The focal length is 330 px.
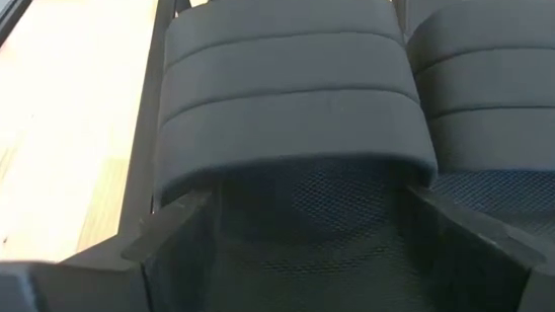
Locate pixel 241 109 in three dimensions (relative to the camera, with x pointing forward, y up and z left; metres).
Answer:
(0.102, 0.014, 0.011)

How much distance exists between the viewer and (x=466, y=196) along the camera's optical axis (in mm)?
121

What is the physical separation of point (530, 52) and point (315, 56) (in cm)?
8.3

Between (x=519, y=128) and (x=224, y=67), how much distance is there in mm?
104

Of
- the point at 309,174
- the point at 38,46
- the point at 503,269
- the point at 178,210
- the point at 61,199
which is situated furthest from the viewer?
the point at 38,46

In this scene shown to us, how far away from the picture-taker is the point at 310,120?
98mm

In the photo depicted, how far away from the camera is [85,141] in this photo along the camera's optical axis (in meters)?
0.344

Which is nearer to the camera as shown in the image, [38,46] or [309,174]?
[309,174]

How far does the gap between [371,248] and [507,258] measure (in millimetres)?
51

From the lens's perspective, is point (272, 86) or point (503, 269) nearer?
point (503, 269)

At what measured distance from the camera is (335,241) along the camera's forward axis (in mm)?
114

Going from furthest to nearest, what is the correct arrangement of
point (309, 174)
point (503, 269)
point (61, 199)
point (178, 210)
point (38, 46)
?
point (38, 46) → point (61, 199) → point (309, 174) → point (178, 210) → point (503, 269)

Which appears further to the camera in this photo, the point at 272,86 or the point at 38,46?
the point at 38,46

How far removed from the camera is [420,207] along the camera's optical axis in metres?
0.092

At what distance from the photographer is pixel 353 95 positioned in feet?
0.327

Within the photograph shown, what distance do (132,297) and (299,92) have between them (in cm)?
7.0

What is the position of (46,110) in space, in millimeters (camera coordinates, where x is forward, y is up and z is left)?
(366, 51, 262)

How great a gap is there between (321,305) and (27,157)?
35.5cm

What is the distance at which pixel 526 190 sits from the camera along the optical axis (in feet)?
0.390

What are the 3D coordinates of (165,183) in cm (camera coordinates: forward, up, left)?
(10.3, -0.9, 3.5)

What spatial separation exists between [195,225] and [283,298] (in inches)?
1.58

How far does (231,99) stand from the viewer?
10.4 cm

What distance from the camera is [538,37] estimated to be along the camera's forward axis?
0.124m
